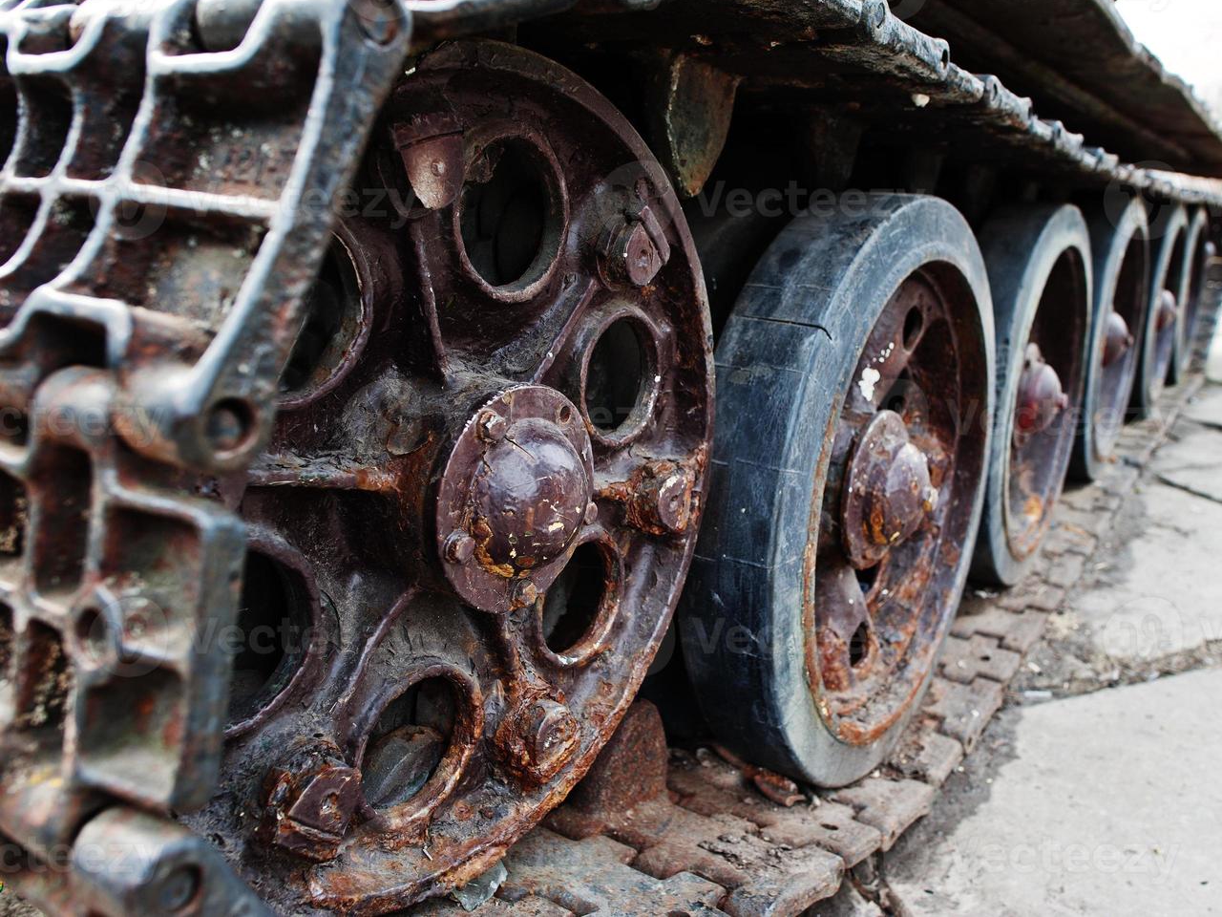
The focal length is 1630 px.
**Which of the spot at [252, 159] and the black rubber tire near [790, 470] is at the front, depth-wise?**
spot at [252, 159]

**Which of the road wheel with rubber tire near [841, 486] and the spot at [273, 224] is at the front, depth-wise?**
spot at [273, 224]

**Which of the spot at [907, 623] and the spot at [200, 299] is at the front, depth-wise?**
spot at [200, 299]

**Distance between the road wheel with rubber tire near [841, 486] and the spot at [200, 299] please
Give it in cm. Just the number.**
113

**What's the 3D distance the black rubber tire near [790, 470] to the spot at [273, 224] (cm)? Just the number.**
86

